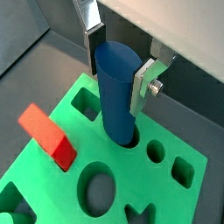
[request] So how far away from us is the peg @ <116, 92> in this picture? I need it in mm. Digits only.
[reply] 138
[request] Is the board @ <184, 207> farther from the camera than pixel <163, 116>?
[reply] No
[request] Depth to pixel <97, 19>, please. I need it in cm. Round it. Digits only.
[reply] 14
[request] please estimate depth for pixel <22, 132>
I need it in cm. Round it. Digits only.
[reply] 28
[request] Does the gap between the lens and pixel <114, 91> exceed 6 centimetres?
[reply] Yes
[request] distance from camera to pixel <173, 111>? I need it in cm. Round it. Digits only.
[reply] 28
